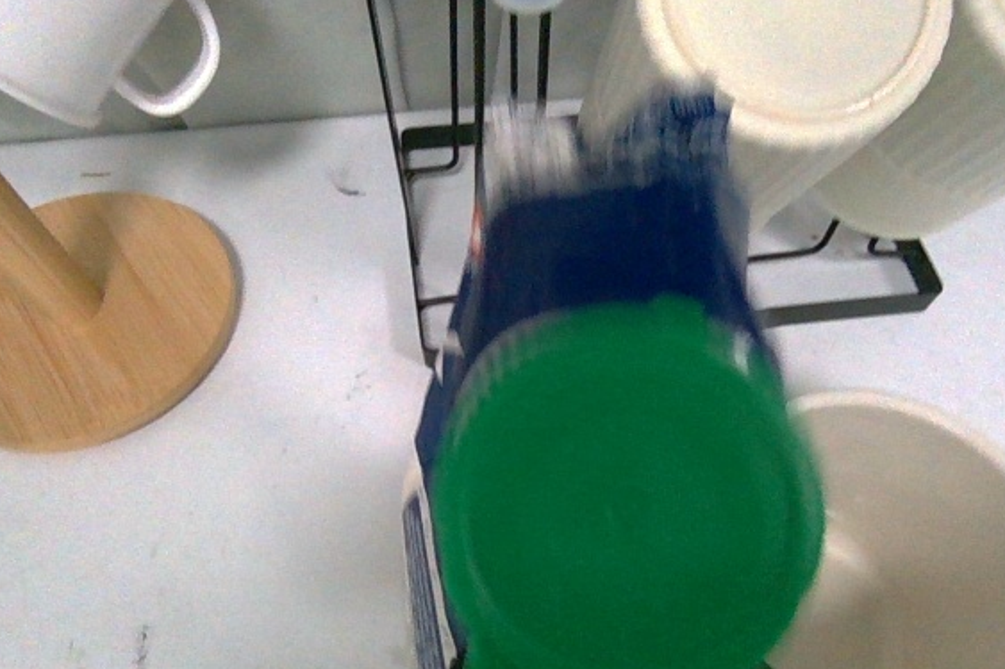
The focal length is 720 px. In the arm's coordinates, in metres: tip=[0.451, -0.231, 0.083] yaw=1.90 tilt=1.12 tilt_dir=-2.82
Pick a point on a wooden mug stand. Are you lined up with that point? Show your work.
Wooden mug stand: at (68, 327)
Going straight down, the gripper lands at: (576, 550)
Offset right in the picture ≈ -0.182 m
Offset up in the picture ≈ 0.141 m
Picture right, in the arm's axes = (cos(yaw), sin(yaw)) = (cos(1.90), sin(1.90)) = (-0.323, 0.946)
Picture up, in the arm's axes = (-sin(yaw), cos(yaw)) = (-0.946, -0.323)
Move = offset right × picture right + offset up × picture up = -0.182 × (-0.323, 0.946) + 0.141 × (-0.946, -0.323) = (-0.075, -0.218) m
New position = tip + move = (0.451, -0.231) + (-0.075, -0.218) = (0.376, -0.449) m
Length of the move = √((-0.075)² + (-0.218)²) = 0.231 m
Lined up (within 0.02 m)? 0.231 ≥ 0.02, so no
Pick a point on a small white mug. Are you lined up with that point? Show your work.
Small white mug: at (68, 33)
Going straight down, the gripper lands at: (576, 550)
Offset right in the picture ≈ -0.132 m
Offset up in the picture ≈ 0.151 m
Picture right, in the arm's axes = (cos(yaw), sin(yaw)) = (cos(1.90), sin(1.90)) = (-0.323, 0.946)
Picture up, in the arm's axes = (-sin(yaw), cos(yaw)) = (-0.946, -0.323)
Move = offset right × picture right + offset up × picture up = -0.132 × (-0.323, 0.946) + 0.151 × (-0.946, -0.323) = (-0.100, -0.174) m
New position = tip + move = (0.451, -0.231) + (-0.100, -0.174) = (0.351, -0.405) m
Length of the move = √((-0.100)² + (-0.174)²) = 0.201 m
Lined up (within 0.02 m)? 0.201 ≥ 0.02, so no
